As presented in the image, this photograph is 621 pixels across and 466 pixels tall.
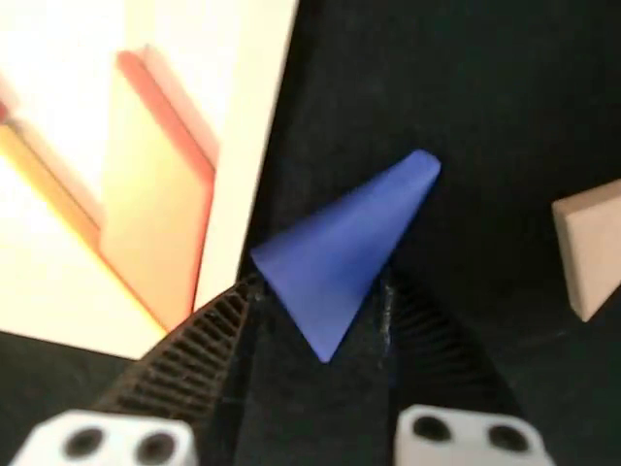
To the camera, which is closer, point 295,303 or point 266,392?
point 295,303

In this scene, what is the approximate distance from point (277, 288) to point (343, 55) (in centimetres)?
5.8

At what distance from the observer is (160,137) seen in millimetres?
99

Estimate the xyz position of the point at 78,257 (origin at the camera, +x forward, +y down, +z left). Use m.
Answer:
(0.116, 0.008, 0.059)

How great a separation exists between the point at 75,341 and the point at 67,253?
0.030 m

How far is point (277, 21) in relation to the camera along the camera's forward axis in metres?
0.089

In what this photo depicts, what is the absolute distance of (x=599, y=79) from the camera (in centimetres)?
10.0

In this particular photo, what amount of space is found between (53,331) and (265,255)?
6.8 centimetres

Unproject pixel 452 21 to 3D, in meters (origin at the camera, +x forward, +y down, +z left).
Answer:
(0.096, -0.044, -0.032)

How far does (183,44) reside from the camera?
0.319 feet

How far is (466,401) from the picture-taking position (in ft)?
0.269

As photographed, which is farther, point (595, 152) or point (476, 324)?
point (476, 324)

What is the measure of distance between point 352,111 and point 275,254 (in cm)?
4.0

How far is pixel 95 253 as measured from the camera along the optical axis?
114 millimetres

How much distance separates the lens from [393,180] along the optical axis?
104 mm

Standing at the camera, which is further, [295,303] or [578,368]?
[578,368]

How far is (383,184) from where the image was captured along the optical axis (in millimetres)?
104

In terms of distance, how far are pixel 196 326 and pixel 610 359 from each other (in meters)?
0.123

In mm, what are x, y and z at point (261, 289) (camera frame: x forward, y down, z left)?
(116, 17, 11)

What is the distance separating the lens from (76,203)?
0.375 feet

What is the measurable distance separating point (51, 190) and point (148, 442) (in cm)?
6.8
